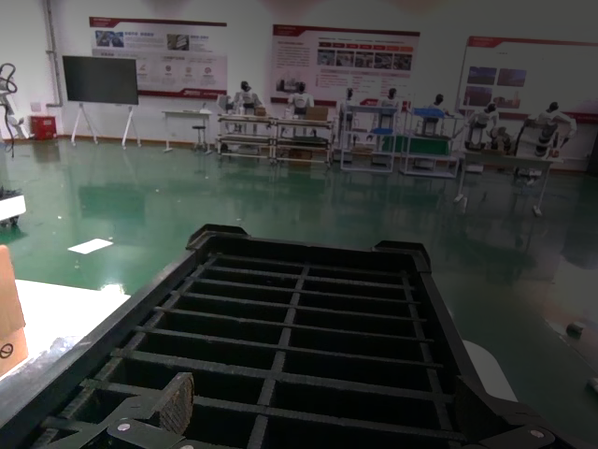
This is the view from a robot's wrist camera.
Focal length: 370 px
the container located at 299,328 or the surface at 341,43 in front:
The container located at 299,328.
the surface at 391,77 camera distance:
617 centimetres.
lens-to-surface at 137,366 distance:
33 centimetres.
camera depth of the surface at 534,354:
197 centimetres.
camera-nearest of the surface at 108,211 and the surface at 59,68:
The surface at 108,211.
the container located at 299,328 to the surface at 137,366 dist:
16 centimetres.
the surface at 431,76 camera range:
610 centimetres.
